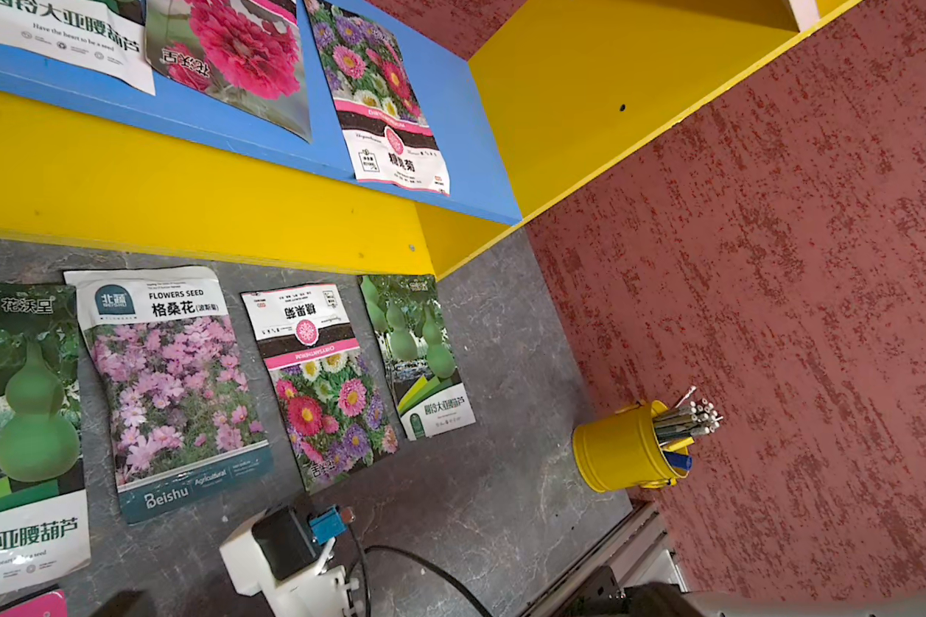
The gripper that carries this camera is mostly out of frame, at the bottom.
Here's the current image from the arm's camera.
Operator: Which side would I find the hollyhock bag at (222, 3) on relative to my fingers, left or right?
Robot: left
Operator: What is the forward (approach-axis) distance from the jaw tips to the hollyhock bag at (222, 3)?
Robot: approx. 0.333 metres
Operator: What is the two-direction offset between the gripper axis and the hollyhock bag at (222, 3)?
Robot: 0.115 metres left and 0.121 metres up
